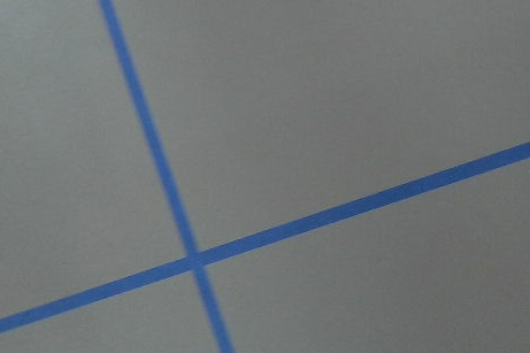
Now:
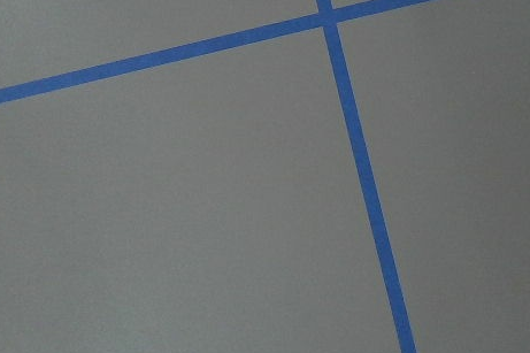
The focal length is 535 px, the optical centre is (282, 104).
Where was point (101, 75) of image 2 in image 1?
out of view
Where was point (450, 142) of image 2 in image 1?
out of view
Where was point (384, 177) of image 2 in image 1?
out of view
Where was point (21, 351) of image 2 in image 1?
out of view
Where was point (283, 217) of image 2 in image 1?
out of view
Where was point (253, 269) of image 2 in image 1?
out of view
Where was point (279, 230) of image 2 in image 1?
out of view
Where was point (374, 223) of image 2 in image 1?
out of view
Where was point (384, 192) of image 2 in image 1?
out of view
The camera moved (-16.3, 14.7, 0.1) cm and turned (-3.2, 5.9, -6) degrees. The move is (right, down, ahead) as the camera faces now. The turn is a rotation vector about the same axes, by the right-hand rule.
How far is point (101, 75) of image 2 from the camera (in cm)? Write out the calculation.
In image 1: out of view, so can't triangulate
Depth ≈ 38.2 cm
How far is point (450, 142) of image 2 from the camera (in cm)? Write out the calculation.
In image 1: out of view, so can't triangulate
Depth ≈ 37.6 cm
